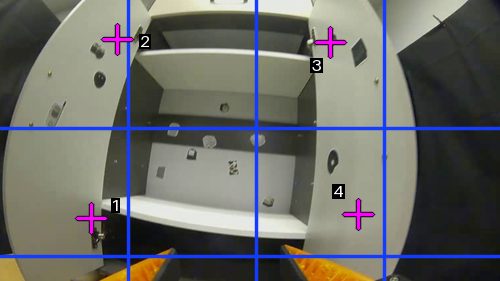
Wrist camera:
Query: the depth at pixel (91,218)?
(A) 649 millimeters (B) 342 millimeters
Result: (B) 342 millimeters
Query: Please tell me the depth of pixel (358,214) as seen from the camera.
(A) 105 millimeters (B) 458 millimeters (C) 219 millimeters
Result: (C) 219 millimeters
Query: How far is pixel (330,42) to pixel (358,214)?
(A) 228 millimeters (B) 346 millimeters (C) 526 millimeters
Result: (B) 346 millimeters
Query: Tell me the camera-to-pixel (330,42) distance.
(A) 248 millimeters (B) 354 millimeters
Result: (B) 354 millimeters
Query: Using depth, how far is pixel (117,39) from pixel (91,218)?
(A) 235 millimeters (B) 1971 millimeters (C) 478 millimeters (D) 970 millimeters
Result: (C) 478 millimeters
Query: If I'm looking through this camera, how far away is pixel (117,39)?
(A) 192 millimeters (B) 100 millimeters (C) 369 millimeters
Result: (C) 369 millimeters
